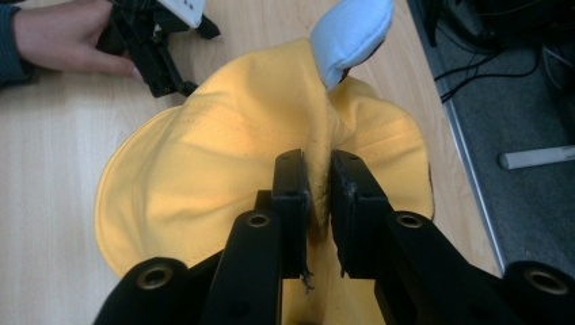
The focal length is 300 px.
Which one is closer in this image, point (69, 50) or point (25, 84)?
point (69, 50)

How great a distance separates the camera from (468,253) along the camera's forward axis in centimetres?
42.3

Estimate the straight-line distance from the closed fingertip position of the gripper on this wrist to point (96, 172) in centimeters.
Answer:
31.2

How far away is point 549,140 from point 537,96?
0.230 m

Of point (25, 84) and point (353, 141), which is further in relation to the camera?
point (25, 84)

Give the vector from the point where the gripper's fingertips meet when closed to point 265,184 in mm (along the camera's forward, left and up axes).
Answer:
(19, 18, -1)

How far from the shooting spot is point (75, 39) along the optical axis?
0.307m

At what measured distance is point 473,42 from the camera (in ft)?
4.726

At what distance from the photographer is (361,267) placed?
8.1 centimetres

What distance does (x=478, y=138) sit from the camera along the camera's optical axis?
1320mm

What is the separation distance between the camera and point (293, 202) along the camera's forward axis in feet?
0.254

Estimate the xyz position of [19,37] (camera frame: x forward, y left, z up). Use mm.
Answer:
(290, 263, 125)

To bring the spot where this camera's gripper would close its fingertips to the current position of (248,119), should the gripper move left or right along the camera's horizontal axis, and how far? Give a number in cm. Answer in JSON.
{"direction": "left", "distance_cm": 2.8}

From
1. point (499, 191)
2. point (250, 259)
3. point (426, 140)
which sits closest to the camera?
point (250, 259)

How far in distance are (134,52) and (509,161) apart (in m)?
1.505

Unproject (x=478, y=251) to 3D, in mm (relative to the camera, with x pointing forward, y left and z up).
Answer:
(429, -282, -129)

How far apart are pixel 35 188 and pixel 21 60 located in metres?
0.135

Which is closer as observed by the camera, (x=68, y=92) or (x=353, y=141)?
(x=353, y=141)

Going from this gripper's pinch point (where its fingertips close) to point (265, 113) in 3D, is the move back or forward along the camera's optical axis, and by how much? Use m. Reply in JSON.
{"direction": "forward", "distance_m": 0.034}

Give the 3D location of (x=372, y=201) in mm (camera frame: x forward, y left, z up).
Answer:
(76, -22, -10)

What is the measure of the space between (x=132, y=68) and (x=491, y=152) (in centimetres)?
147.9

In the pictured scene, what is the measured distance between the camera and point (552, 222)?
51.33 inches

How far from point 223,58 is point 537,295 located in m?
0.411

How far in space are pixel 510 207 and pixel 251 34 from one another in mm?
1381

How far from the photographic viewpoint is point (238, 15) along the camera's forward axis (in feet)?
1.397

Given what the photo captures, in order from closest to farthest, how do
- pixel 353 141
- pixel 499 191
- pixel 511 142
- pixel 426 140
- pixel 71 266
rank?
pixel 353 141 → pixel 71 266 → pixel 426 140 → pixel 499 191 → pixel 511 142

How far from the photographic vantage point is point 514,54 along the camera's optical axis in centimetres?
150.9
